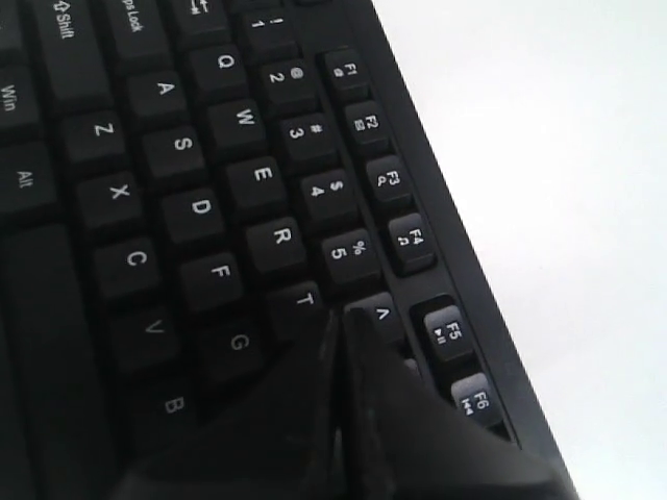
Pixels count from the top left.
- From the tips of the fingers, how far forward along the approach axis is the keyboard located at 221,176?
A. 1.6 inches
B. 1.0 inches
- A.
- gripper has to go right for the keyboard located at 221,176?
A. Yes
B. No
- B.
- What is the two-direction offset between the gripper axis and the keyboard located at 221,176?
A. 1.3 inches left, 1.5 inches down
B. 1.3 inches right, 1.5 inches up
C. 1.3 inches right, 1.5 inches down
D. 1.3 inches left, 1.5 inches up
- D.
